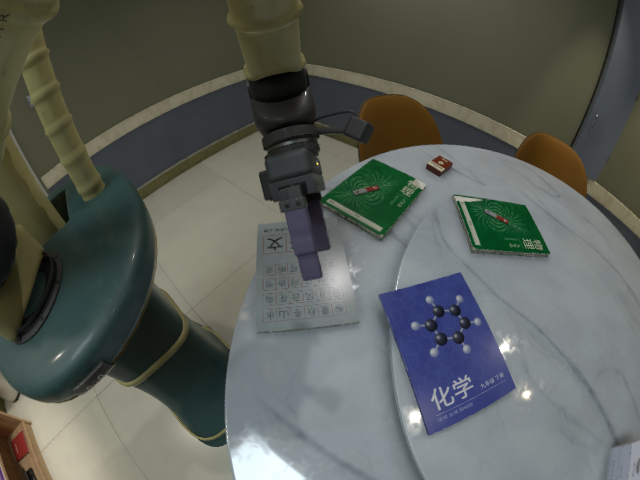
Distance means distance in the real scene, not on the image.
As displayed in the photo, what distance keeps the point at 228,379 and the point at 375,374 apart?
248 mm

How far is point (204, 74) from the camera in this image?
1705 millimetres

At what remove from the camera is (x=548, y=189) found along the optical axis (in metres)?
0.74

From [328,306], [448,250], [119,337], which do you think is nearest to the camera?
[119,337]

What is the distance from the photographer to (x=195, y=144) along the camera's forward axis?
2026 millimetres

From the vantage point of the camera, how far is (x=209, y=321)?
122.5cm

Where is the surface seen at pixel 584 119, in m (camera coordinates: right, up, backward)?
(1.527, 0.696, -0.849)

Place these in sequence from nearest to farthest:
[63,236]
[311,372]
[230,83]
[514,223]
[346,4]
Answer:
[63,236]
[311,372]
[514,223]
[346,4]
[230,83]

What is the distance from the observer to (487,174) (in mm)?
771

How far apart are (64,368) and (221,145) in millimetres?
2424

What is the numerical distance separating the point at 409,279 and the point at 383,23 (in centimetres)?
181.0

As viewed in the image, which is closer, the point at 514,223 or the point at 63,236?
the point at 63,236

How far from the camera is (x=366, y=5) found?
1.31 meters

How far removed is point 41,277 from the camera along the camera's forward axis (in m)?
0.20

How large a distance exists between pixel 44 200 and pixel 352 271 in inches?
23.12

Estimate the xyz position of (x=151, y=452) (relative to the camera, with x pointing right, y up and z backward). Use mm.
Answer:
(-779, -982, -755)

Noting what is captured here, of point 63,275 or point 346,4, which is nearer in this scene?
point 63,275

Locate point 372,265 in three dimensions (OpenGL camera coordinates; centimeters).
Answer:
(10.9, -5.3, -53.7)

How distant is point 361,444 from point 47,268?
0.52m

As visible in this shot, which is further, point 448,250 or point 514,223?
point 514,223

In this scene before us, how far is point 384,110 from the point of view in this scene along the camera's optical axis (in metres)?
0.91

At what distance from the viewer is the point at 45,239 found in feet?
0.83

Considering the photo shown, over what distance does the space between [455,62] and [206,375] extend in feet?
6.67
